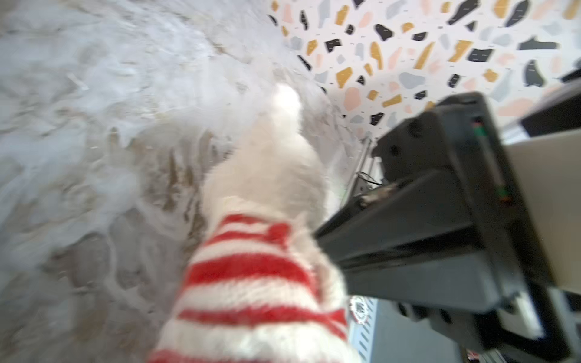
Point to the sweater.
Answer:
[251,283]

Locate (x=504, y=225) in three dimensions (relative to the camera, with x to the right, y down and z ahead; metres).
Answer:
(0.080, 0.012, 0.074)

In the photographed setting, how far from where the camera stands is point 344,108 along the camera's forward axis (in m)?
0.641

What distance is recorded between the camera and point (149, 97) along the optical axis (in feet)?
0.732

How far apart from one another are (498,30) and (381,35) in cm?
23.8

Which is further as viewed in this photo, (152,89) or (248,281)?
(152,89)

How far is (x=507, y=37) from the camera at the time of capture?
0.450m

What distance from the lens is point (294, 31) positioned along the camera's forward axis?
58.9 centimetres

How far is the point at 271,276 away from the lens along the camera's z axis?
0.215 ft

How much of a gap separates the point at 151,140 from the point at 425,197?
0.235m

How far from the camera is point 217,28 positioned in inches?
14.10

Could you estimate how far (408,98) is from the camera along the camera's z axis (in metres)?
0.567

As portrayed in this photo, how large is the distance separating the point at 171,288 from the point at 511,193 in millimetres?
216

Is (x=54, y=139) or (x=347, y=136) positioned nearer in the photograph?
(x=54, y=139)

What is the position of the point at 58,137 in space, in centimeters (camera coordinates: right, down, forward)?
(-18.0, -4.0, 16.1)

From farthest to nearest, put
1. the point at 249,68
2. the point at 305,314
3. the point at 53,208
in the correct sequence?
1. the point at 249,68
2. the point at 53,208
3. the point at 305,314

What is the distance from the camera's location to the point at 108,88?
200 millimetres

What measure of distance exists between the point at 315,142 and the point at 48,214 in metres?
0.374
